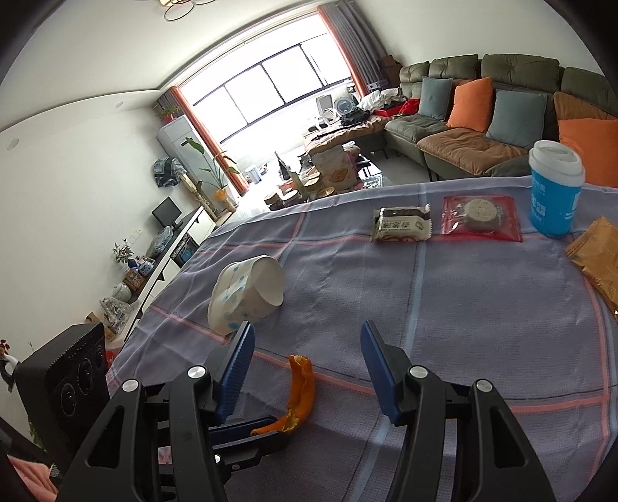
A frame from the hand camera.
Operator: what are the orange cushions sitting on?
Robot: the sofa
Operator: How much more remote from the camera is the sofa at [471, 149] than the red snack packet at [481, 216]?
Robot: About 26.9 in further away.
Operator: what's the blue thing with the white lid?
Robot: It's a cup standing upright on the table.
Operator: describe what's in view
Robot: A black two-fingered gripper is over a table with a grey-blue checked cloth holding cups, snack packets and a curved orange item, with a living room with a sofa and a big window behind.
